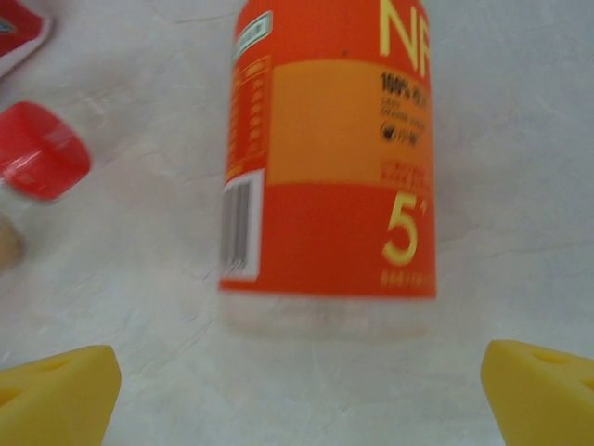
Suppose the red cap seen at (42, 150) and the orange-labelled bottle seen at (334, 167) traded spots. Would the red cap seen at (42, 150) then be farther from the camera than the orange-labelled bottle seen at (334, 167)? No.
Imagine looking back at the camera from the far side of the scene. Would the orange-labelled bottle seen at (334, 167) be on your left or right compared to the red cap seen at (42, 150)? Left.
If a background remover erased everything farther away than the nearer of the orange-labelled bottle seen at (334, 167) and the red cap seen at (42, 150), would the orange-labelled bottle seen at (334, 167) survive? Yes.
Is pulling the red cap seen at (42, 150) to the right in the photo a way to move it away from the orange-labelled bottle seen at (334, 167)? No.
